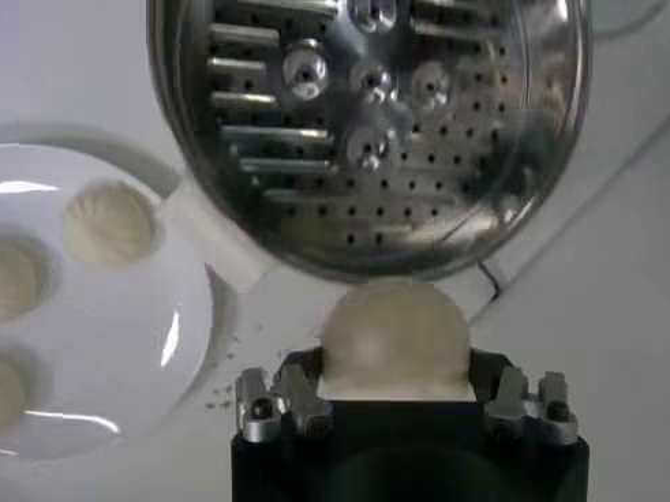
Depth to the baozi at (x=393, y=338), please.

Roughly 21.1 cm from the viewpoint.

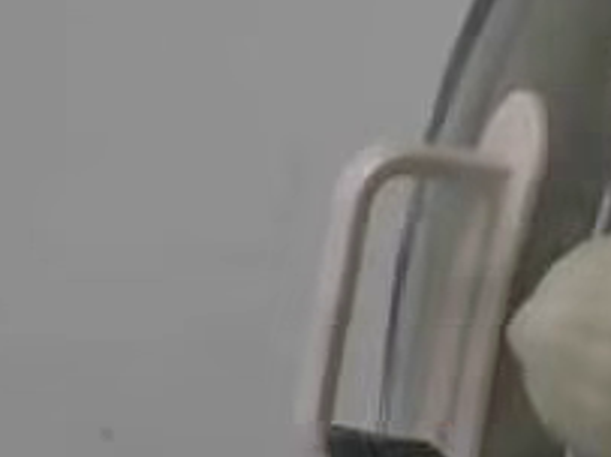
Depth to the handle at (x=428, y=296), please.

Roughly 40.5 cm from the viewpoint.

